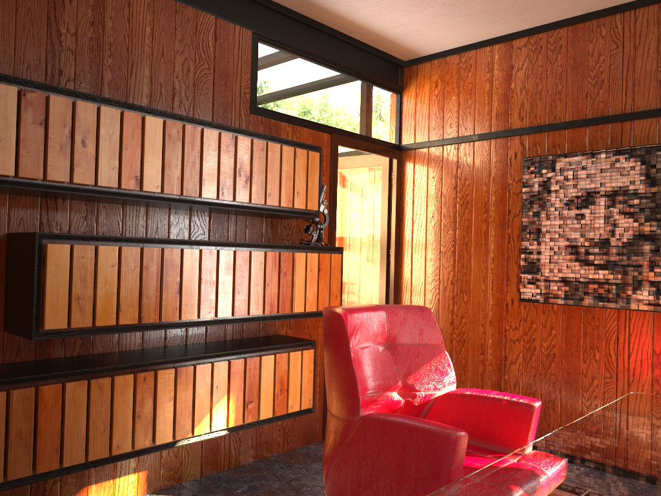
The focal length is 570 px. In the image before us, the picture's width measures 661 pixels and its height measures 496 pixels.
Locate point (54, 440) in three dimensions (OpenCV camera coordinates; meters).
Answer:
(-1.01, 0.70, 2.09)

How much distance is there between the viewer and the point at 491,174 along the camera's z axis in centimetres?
366

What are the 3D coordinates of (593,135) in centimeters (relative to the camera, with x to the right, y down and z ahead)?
(149, -63, 324)

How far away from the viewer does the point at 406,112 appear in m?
4.13

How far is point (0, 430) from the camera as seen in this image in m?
1.96

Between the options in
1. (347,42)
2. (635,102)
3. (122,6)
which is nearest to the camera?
(122,6)

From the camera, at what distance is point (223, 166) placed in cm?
263

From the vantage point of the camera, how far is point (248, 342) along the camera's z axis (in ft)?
9.74

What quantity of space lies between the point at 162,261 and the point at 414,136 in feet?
7.49

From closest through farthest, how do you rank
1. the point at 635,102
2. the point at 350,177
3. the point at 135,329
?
the point at 135,329
the point at 635,102
the point at 350,177

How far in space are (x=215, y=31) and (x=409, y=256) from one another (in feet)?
6.55

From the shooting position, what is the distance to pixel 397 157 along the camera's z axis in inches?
162

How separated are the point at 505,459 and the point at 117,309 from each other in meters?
1.56

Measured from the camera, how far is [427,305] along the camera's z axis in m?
3.96

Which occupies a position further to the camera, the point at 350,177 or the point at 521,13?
the point at 350,177

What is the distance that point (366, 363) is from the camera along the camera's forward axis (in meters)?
2.23

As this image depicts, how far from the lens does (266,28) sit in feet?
10.6

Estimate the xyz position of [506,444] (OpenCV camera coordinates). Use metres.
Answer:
(0.63, 0.70, 2.04)

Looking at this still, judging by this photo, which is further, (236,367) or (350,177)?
(350,177)

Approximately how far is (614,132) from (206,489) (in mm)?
2854

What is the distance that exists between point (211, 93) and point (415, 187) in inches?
66.5

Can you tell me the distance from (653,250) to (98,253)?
2.66 m

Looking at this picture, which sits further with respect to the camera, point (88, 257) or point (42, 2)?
point (42, 2)
